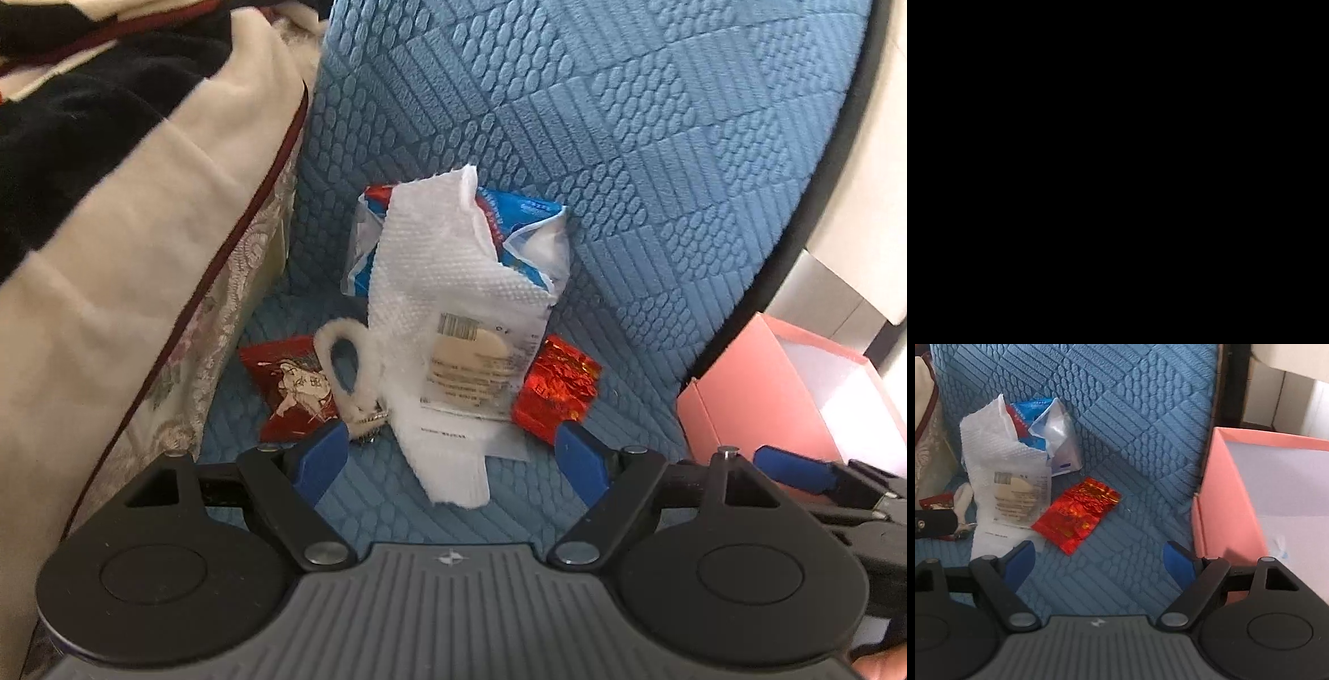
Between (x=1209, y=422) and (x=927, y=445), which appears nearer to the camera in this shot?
(x=1209, y=422)

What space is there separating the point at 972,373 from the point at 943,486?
180 mm

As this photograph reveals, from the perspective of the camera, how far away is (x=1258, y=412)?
3.498 ft

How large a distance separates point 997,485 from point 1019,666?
0.912 feet

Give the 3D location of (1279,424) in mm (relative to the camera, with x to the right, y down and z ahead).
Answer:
(761, -390, 1017)

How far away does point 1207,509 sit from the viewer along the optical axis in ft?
0.790

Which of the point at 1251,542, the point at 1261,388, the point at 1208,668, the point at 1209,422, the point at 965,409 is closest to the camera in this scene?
the point at 1208,668

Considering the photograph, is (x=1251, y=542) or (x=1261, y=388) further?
(x=1261, y=388)

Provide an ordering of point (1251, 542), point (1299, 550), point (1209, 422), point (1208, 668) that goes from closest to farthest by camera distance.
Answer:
1. point (1208, 668)
2. point (1251, 542)
3. point (1209, 422)
4. point (1299, 550)

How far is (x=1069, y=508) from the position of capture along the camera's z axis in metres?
0.294

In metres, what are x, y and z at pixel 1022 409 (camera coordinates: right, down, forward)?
(-0.118, -0.121, 0.275)

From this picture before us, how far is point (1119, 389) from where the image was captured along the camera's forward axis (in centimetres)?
24.2

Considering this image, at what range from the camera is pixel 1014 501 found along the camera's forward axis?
0.282 metres

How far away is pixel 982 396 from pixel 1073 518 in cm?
19.9

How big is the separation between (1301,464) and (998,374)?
0.366m

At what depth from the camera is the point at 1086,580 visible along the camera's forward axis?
245mm

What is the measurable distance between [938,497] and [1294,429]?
1155 millimetres

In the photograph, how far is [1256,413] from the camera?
1.070 metres

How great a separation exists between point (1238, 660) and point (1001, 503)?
0.295m

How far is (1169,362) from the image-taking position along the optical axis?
206mm

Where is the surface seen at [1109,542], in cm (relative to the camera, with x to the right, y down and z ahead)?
(-1.3, 3.3, 27.6)

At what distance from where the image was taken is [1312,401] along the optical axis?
0.670m

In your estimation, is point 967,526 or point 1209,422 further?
point 967,526
